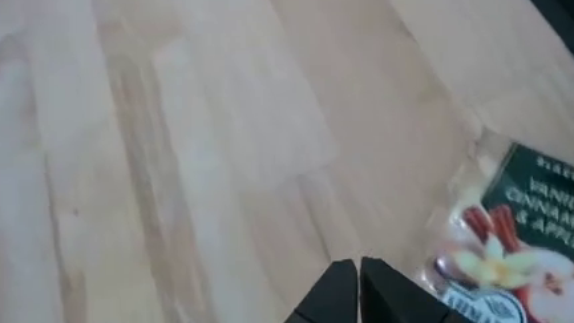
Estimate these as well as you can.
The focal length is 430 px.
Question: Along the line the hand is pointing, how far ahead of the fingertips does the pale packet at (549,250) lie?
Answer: Ignoring sideways offset, the pale packet at (549,250) is ahead of the fingertips along the gripper's axis by 2 centimetres.

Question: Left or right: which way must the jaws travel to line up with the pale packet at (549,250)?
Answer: Relative to my fingers, the pale packet at (549,250) is on my right.

